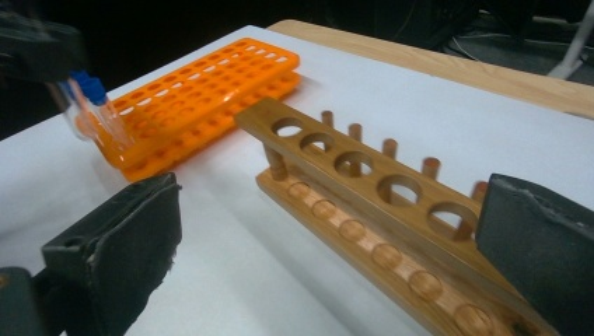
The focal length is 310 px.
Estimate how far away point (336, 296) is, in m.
0.209
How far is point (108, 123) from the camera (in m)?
0.275
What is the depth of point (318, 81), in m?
0.414
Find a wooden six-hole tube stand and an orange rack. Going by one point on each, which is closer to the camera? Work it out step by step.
Wooden six-hole tube stand: pixel (371, 205), depth ≈ 15.6 cm
Orange rack: pixel (178, 111), depth ≈ 32.7 cm
Comparison: 15.6 < 32.7
Closer: wooden six-hole tube stand
